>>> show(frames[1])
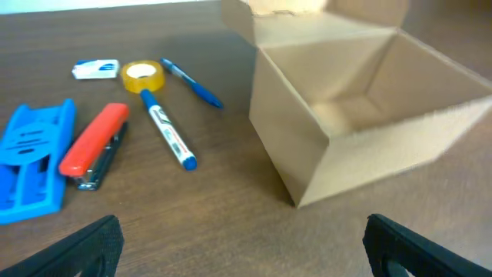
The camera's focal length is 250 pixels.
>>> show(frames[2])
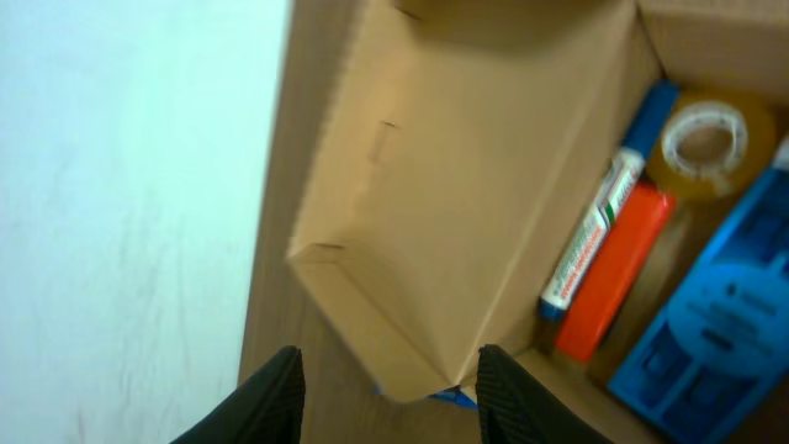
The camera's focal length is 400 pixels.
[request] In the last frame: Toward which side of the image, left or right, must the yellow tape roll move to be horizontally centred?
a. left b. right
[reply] a
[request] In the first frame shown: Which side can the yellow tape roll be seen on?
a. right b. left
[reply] b
